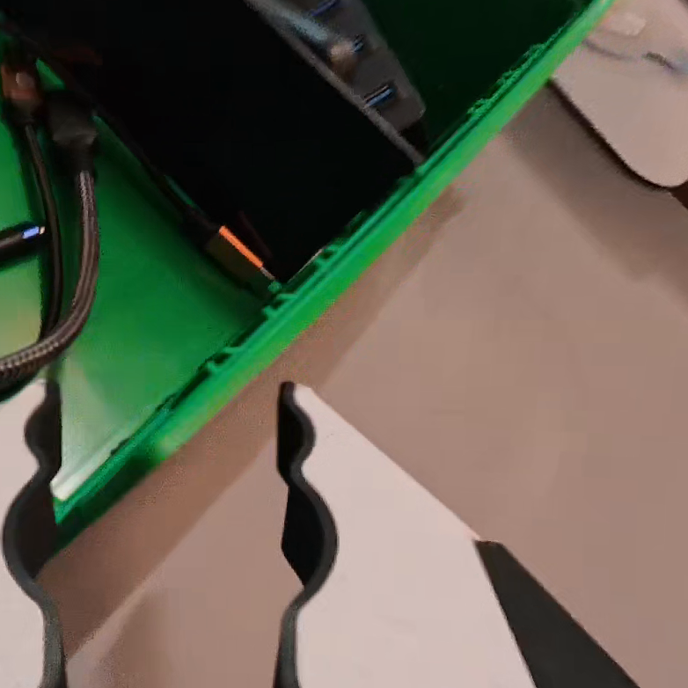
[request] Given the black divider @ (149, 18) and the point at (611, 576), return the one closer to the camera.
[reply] the black divider @ (149, 18)
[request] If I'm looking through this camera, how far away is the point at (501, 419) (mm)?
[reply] about 312mm
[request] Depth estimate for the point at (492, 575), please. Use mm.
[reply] about 90mm
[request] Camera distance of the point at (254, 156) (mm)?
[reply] about 242mm
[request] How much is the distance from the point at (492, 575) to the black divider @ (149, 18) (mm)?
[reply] about 207mm
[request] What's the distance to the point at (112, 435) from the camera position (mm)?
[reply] about 217mm
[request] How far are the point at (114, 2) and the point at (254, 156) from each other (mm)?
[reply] about 65mm
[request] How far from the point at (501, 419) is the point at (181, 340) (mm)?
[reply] about 138mm
